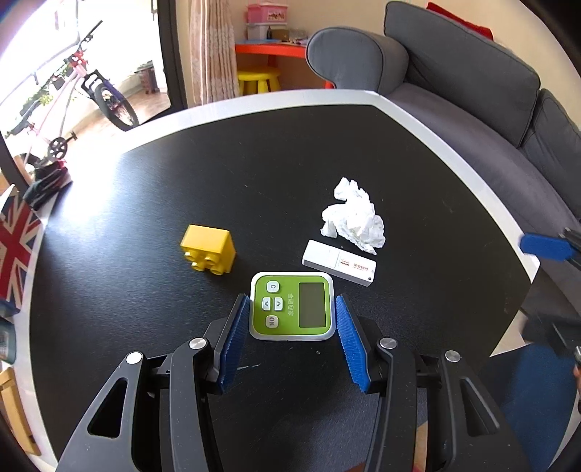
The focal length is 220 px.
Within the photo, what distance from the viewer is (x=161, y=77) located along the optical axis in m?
1.361

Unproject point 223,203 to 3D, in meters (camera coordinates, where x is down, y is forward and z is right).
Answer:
(-0.042, 0.207, -0.068)

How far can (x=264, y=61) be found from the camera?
115.0 centimetres

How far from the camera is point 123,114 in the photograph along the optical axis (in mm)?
988

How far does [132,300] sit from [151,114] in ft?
5.977

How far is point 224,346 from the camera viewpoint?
0.076 meters

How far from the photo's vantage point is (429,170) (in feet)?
0.873

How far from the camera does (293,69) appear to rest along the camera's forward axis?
1135 mm

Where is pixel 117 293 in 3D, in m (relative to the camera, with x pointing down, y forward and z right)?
(0.041, 0.149, -0.154)

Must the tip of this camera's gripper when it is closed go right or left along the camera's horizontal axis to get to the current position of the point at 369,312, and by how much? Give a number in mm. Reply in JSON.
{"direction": "right", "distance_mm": 58}

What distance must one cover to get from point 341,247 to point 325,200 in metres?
0.055

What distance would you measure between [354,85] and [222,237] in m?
0.579

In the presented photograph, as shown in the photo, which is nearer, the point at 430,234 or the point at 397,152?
the point at 430,234

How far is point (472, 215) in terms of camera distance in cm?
22.6

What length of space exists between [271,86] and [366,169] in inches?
50.00

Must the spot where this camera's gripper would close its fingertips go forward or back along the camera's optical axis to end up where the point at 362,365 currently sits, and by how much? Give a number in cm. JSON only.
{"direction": "back", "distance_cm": 6.0}

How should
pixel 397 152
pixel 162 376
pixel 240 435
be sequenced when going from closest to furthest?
pixel 162 376, pixel 240 435, pixel 397 152

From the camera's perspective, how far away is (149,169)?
23.8 cm

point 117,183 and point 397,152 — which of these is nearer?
point 117,183

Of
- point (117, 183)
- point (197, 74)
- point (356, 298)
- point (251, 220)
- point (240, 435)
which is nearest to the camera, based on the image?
point (240, 435)

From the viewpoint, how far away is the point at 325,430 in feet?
0.360

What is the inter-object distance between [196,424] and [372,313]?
0.144m

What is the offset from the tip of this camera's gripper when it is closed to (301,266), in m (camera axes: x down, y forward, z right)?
(-0.019, 0.045, 0.007)

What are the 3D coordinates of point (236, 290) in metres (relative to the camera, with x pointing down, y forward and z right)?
(0.033, 0.162, -0.042)

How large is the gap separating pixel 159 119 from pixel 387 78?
58.3cm

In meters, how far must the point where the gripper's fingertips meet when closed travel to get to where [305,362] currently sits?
0.045
